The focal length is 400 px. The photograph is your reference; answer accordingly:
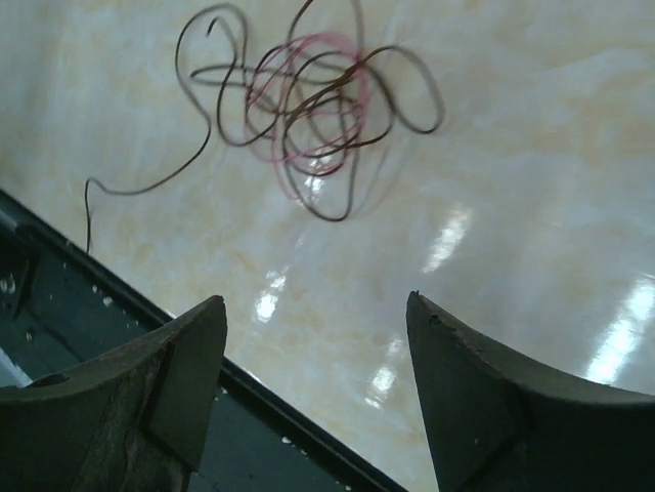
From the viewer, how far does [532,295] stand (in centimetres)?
19.0

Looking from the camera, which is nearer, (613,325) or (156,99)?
(613,325)

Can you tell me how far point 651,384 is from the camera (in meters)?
0.171

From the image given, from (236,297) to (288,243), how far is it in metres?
0.053

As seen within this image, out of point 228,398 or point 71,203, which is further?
point 71,203

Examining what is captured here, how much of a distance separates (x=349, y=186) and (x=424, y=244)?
0.054 meters

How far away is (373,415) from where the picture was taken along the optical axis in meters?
0.225

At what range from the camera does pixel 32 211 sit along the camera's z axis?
368 millimetres

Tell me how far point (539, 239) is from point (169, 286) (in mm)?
243

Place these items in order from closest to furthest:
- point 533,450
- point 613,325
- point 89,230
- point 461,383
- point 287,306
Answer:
point 533,450, point 461,383, point 613,325, point 287,306, point 89,230

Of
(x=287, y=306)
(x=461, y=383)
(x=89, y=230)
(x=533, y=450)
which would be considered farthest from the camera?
(x=89, y=230)

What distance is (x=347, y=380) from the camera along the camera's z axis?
232 mm

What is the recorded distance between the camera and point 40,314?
35.4 cm

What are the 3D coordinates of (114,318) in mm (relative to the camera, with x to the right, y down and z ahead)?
(-169, 55, 316)

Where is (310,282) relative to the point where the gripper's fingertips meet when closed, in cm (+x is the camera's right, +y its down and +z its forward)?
(-0.6, 0.0, 9.3)

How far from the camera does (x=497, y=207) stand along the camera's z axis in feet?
0.646

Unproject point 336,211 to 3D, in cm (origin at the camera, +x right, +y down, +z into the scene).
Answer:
(0.5, -2.2, 23.4)

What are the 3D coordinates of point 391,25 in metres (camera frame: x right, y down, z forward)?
(0.035, -0.124, 0.219)

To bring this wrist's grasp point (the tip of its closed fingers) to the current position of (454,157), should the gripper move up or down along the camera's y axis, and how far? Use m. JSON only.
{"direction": "up", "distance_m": 0.067}

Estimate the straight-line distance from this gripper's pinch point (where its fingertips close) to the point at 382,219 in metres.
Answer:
0.089

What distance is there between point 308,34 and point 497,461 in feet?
0.797

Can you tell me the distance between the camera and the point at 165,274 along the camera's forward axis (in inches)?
11.60

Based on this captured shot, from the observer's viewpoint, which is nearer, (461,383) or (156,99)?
(461,383)

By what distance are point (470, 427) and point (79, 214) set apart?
356 mm

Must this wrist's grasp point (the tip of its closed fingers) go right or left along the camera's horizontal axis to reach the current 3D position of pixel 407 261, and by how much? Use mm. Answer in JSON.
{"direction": "right", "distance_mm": 47}

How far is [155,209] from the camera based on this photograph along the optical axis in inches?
11.77

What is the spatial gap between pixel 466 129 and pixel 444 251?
0.206ft
